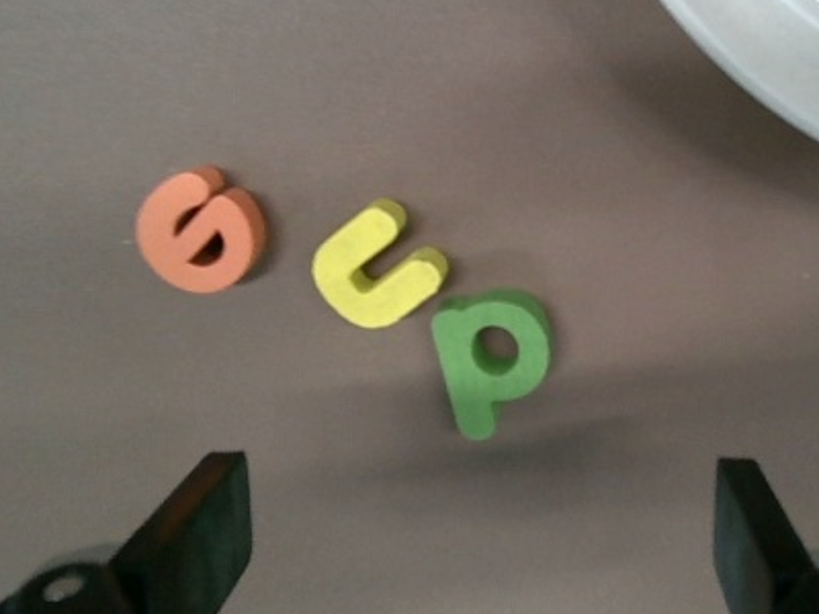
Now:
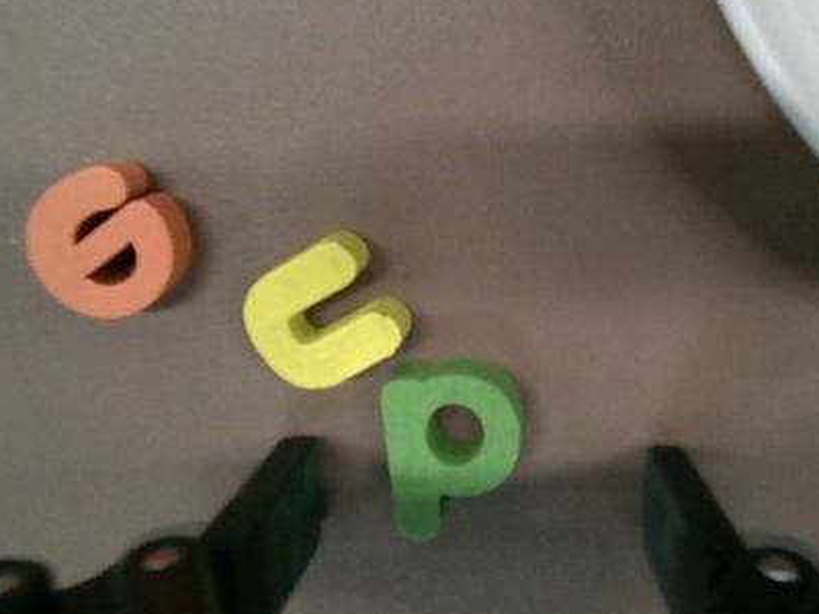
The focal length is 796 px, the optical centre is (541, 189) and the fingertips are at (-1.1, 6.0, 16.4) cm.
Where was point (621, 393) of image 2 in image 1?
[628, 301]
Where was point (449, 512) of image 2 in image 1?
[500, 412]
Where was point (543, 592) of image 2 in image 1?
[588, 472]
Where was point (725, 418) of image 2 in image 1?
[720, 311]
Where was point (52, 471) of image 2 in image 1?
[184, 421]
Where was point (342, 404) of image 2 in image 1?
[402, 336]
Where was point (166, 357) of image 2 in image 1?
[259, 318]
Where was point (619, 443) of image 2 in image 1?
[633, 341]
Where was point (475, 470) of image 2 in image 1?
[515, 377]
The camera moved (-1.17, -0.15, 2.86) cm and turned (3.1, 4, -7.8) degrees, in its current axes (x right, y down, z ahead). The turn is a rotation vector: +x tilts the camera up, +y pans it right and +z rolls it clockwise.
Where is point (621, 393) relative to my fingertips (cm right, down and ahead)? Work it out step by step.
Match in image 1: (628, 301)
Lens distortion: small
With the camera's turn undone = (628, 301) rotated by (-3.1, -4, 7.8) degrees = (554, 352)
Parallax in x = 554 - 621 = -67 px
Pixels from centre = 554 - 541 = 13 px
Depth = (focal length * move right - pixels from centre * move ahead) / parallax = (796 * (-1.17) - 13 * 2.86) / (-67) = (-931.32 - 37.18) / (-67) = -968.5 / (-67) = 14.5 cm
Right of the camera = (x - centre x) * depth / focal length = (621 - 541) * 14.5 / 796 = 1.5 cm
Down from the camera = (y - centre y) * depth / focal length = (393 - 189) * 14.5 / 796 = 3.7 cm
From the fingertips = (right, down, depth) - fingertips = (1.5, 3.7, 14.5) - (-1.1, 6.0, 16.4) = (2.6, -2.3, -1.9) cm
Between the fingers? no
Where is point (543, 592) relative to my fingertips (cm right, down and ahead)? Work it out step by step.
Match in image 1: (588, 472)
Lens distortion: small
With the camera's turn undone = (588, 472) rotated by (-3.1, -4, 7.8) degrees = (490, 521)
Parallax in y = 521 - 592 = -71 px
Pixels from centre = 521 - 189 = 332 px
Depth = (focal length * move down - pixels from centre * move ahead) / parallax = (796 * (-0.15) - 332 * 2.86) / (-71) = (-119.4 - 949.52) / (-71) = -1068.92 / (-71) = 15.1 cm
Right of the camera = (x - centre x) * depth / focal length = (543 - 541) * 15.1 / 796 = 0.0 cm
Down from the camera = (y - centre y) * depth / focal length = (592 - 189) * 15.1 / 796 = 7.6 cm
From the fingertips = (right, down, depth) - fingertips = (0.0, 7.6, 15.1) - (-1.1, 6.0, 16.4) = (1.1, 1.6, -1.3) cm
Between the fingers? maybe
